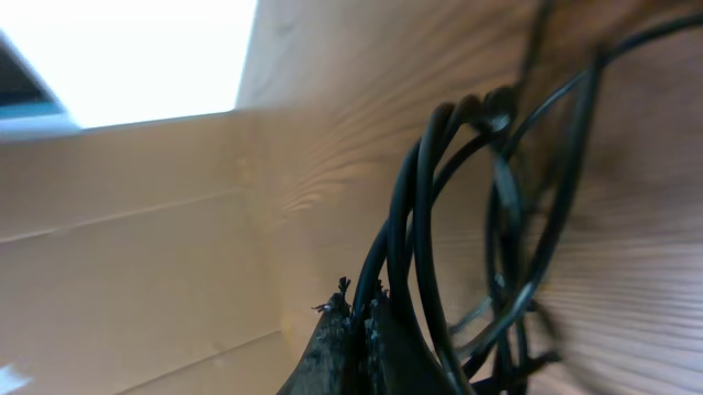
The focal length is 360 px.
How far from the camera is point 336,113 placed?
398 mm

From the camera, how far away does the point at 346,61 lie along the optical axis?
0.352m

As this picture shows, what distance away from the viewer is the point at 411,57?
264 millimetres

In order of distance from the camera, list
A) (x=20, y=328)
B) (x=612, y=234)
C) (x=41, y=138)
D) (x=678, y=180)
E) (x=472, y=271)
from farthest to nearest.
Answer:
(x=41, y=138) → (x=20, y=328) → (x=472, y=271) → (x=612, y=234) → (x=678, y=180)

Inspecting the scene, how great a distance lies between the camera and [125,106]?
80.6cm

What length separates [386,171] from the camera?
1.085ft

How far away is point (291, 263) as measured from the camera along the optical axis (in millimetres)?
741

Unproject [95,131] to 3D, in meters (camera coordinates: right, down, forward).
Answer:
(-0.597, -0.153, 0.833)

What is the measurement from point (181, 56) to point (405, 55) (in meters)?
0.580

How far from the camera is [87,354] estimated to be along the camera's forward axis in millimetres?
751

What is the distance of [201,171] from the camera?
91.2 centimetres

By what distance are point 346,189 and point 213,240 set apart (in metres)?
0.594

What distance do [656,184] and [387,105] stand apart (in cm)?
19.9

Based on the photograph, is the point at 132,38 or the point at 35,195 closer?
the point at 132,38

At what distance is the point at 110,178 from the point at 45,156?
0.437 feet

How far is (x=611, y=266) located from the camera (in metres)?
0.168

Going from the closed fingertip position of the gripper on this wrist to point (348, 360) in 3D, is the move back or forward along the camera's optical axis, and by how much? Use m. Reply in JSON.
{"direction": "back", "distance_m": 0.028}

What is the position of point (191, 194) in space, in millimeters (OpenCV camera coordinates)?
(-393, -3, 892)

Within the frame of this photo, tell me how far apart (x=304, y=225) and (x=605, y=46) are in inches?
19.66

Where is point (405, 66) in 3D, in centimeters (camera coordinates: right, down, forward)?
(4.4, -9.9, 27.1)

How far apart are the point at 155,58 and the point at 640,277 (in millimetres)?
778

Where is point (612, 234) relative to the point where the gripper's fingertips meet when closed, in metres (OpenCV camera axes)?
(0.123, -0.017, 0.069)

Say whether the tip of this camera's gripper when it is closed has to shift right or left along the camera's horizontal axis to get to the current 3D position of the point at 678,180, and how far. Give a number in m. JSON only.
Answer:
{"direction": "right", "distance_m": 0.129}

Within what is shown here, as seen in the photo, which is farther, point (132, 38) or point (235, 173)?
point (235, 173)

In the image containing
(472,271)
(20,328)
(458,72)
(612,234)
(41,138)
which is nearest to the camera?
(612,234)

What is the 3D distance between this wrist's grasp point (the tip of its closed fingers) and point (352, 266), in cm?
36.3

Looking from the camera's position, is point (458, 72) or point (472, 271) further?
point (472, 271)
